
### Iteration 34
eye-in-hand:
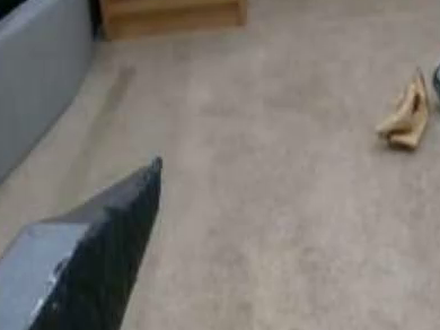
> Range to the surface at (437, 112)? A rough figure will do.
The surface at (437, 112) sits 103cm from the camera.
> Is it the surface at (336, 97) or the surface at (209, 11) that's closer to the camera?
Comparing the surface at (336, 97) with the surface at (209, 11), the nearer to the camera is the surface at (336, 97).
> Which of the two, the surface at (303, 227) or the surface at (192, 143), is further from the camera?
Comparing the surface at (303, 227) with the surface at (192, 143), the object at greater depth is the surface at (192, 143).

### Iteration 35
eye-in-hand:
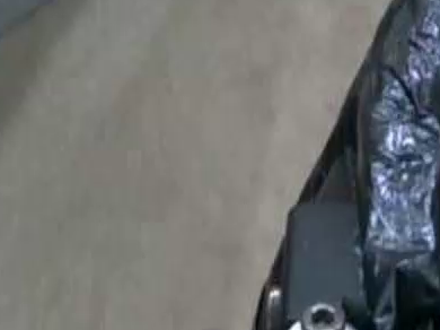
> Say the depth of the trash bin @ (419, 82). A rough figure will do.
From the viewpoint of this photo, the trash bin @ (419, 82) is 12cm away.

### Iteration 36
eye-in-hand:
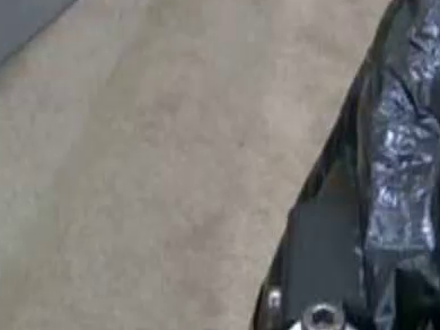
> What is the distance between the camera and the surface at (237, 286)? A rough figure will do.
From the viewpoint of this photo, the surface at (237, 286) is 55cm away.
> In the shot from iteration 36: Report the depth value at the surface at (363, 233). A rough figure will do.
As far as I can tell, the surface at (363, 233) is 10cm from the camera.

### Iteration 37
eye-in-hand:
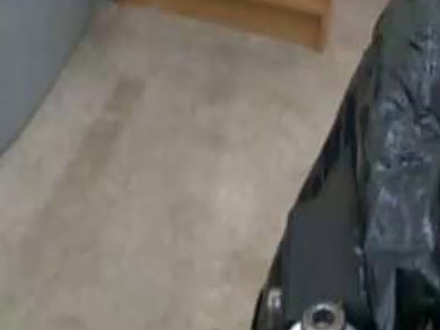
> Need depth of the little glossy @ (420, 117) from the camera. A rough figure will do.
The distance between the camera and the little glossy @ (420, 117) comes out to 11cm.
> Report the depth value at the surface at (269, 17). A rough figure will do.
The estimated depth of the surface at (269, 17) from the camera is 104cm.

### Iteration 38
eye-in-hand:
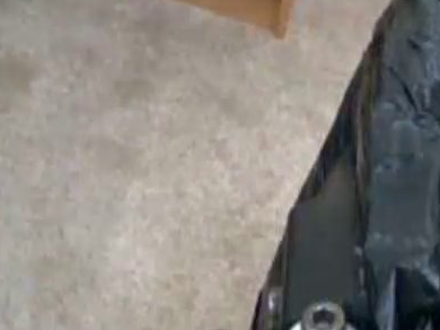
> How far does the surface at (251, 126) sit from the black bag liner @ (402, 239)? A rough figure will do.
The 3D distance between the black bag liner @ (402, 239) and the surface at (251, 126) comes to 60cm.
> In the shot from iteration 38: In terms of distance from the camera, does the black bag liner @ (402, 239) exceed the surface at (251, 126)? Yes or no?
No.
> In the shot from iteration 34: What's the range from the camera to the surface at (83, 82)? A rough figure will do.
The surface at (83, 82) has a depth from the camera of 143cm.
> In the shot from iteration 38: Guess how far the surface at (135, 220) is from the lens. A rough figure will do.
The depth of the surface at (135, 220) is 57cm.
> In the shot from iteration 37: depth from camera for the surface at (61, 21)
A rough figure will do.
The z-distance from the camera to the surface at (61, 21) is 88cm.
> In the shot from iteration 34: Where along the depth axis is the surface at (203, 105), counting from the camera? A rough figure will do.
The distance between the lens and the surface at (203, 105) is 123cm.
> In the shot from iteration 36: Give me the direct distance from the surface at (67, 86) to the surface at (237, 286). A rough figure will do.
The surface at (237, 286) lies at a distance from the surface at (67, 86) of about 32cm.
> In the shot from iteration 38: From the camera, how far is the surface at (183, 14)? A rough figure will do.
The surface at (183, 14) lies at roughly 83cm from the camera.
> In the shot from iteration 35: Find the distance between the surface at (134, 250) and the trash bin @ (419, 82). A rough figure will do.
distance from the surface at (134, 250) to the trash bin @ (419, 82) is roughly 51cm
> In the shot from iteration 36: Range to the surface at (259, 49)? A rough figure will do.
As far as I can tell, the surface at (259, 49) is 82cm from the camera.
